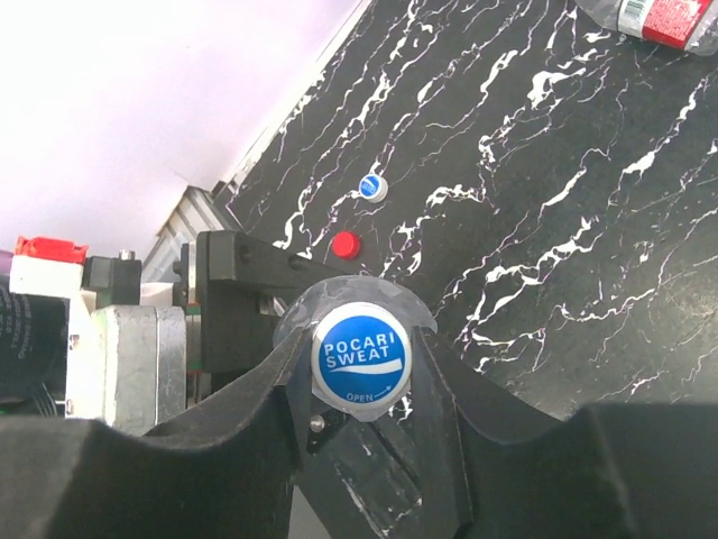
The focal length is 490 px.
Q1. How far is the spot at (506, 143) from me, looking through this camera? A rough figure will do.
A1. 49 cm, roughly.

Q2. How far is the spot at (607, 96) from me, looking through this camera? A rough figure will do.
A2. Around 45 cm.

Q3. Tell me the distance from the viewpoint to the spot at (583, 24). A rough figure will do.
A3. It's about 47 cm away.

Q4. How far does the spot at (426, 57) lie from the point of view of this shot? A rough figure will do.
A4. The spot at (426, 57) sits about 56 cm away.

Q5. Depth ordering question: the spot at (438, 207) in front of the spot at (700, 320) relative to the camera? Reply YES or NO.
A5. NO.

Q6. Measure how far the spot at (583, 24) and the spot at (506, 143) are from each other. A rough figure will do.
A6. Roughly 13 cm.

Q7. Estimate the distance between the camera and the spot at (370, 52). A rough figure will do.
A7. 60 cm, roughly.

